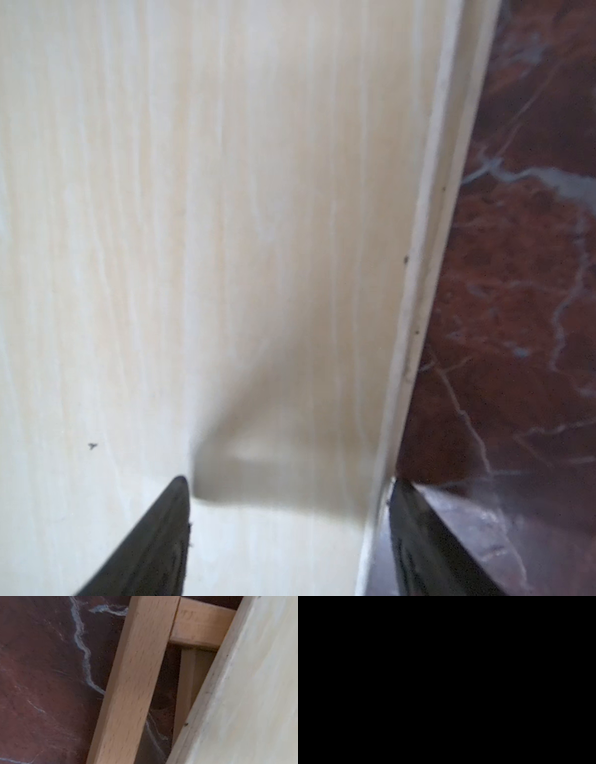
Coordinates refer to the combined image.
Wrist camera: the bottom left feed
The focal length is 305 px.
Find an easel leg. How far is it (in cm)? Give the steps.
Position in the image: (126, 729)
Endpoints: (92, 739), (137, 751)
Size in the image = √((137 - 92)² + (751 - 739)²) = 47 px
Actual size ≈ 2.0 cm
Distance from the camera = focal length · actual size / size in the image = 305 · 2.0 / 47 = 13.0 cm
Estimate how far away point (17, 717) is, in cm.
15.6
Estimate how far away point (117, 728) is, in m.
0.133
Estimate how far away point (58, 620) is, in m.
0.159
